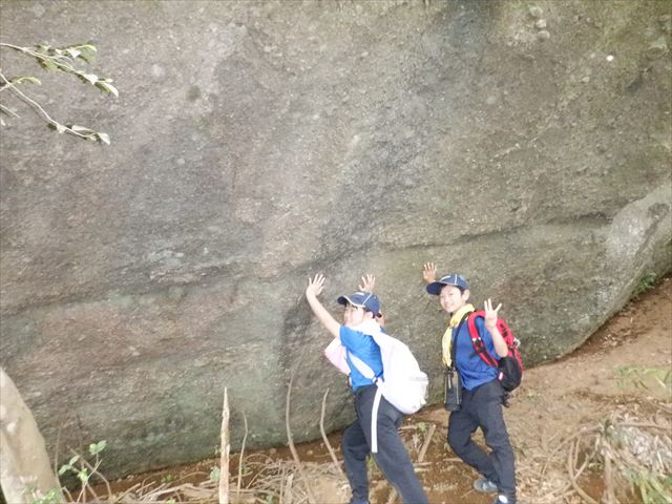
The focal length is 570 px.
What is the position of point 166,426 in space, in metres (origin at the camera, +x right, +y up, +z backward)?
(-1.16, -1.20, -3.91)

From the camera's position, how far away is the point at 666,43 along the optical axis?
403 cm

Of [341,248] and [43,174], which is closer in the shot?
[43,174]

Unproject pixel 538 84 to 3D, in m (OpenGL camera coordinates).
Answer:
(1.37, 1.14, -3.88)

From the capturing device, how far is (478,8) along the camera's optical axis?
3621 mm

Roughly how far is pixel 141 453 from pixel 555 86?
3.80m

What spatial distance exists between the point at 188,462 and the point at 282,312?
1304mm

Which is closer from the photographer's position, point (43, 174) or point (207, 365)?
point (43, 174)

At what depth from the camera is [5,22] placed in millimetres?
2834

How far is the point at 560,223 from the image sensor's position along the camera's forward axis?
4527mm

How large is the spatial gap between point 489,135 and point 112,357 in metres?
2.91

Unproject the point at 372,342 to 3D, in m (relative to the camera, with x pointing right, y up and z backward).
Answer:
(0.21, -0.53, -3.33)

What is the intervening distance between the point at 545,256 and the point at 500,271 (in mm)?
419

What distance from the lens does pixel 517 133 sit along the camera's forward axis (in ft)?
13.1

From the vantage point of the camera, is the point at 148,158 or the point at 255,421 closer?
the point at 148,158

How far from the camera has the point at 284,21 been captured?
326 centimetres

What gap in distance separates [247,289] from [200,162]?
91 cm

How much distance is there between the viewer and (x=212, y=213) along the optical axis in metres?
3.55

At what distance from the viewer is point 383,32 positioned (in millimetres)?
3455

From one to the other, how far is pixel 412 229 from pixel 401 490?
68.0 inches

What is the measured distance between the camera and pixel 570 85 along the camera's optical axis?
13.0ft
